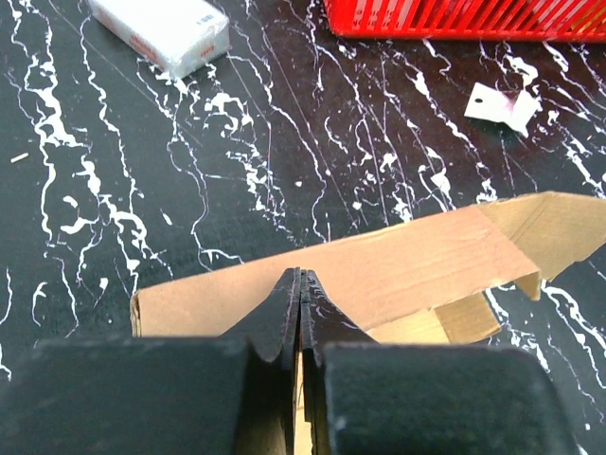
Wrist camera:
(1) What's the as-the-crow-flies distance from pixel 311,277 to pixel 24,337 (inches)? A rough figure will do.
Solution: 8
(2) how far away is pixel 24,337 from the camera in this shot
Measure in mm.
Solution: 222
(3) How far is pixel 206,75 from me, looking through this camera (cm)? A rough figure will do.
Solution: 32
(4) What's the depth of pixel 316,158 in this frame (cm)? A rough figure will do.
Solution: 30
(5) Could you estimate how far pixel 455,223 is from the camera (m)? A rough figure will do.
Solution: 0.19
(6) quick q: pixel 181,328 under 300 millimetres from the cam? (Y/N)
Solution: Y
